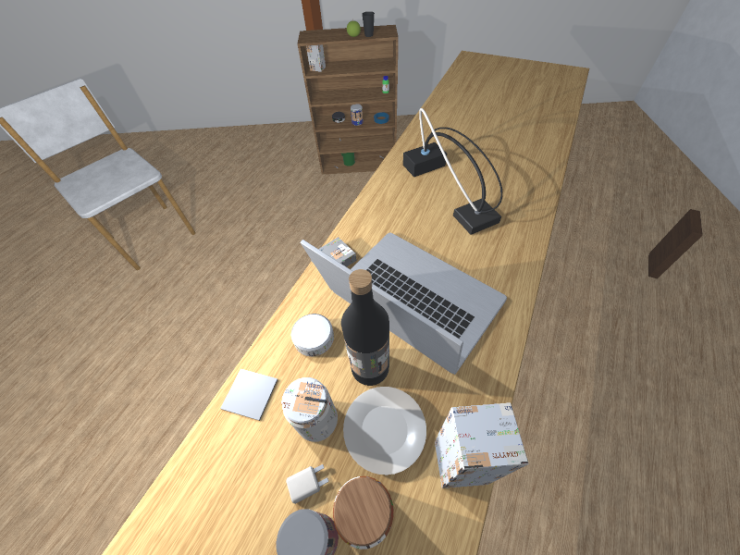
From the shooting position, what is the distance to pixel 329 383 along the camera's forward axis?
68.5 cm

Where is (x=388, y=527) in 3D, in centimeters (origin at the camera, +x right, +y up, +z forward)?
(2.5, -33.4, 46.9)

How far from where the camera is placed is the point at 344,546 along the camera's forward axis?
53.5cm

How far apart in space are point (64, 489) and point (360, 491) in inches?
65.76

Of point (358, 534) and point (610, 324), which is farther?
point (610, 324)

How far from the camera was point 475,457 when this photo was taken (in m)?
0.412

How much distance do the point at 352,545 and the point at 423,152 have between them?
933mm

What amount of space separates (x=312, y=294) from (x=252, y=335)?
114.6 centimetres

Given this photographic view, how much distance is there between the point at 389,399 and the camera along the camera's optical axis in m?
0.652

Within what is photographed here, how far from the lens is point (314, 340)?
702 mm

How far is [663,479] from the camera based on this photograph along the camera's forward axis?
53.86 inches

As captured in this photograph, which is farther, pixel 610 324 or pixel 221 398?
pixel 610 324

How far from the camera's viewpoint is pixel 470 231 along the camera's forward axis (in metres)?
0.891

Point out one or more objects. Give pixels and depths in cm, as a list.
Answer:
- laptop (423, 293): 78.4 cm
- tile (249, 394): 67.4 cm
- jar (310, 409): 53.5 cm
- plate (385, 430): 62.6 cm

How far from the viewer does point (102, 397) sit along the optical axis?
166.1 cm

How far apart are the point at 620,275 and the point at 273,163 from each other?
2.413 meters

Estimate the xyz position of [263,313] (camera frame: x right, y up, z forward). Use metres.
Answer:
(-0.578, -0.193, 1.898)

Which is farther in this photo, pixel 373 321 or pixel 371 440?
pixel 371 440
